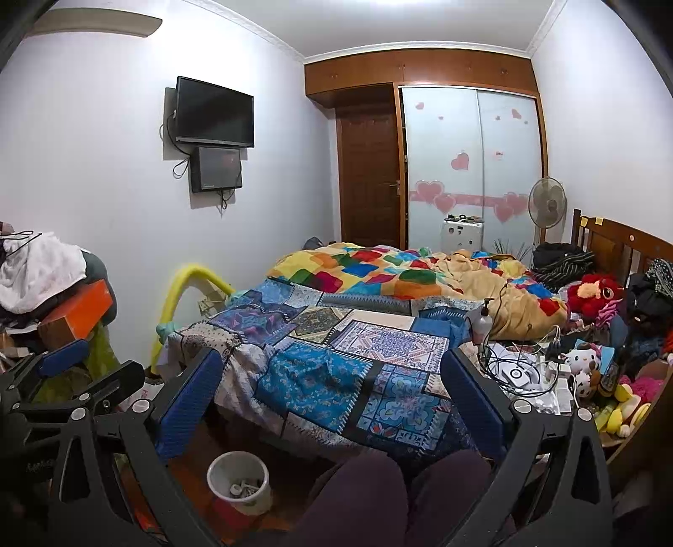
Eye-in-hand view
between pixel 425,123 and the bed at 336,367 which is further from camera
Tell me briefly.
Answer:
Depth comparison of pixel 425,123 and the bed at 336,367: the farther is pixel 425,123.
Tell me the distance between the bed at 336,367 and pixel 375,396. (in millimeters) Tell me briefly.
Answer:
The actual distance between the bed at 336,367 and pixel 375,396 is close to 123 millimetres.
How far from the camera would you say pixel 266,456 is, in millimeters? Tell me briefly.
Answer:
The camera is separated from pixel 266,456 by 797 millimetres.
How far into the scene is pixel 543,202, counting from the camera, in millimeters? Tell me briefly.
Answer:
Seen from the camera, pixel 543,202 lies at a depth of 1453 millimetres.
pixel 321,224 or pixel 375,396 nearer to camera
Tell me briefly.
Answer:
Of pixel 321,224 and pixel 375,396, the one in front from the camera's view is pixel 375,396.
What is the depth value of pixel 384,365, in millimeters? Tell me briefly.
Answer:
Pixel 384,365 is at a depth of 614 millimetres.
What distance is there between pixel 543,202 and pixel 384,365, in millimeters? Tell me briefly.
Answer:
Measured point to point, pixel 543,202 and pixel 384,365 are 1951 millimetres apart.
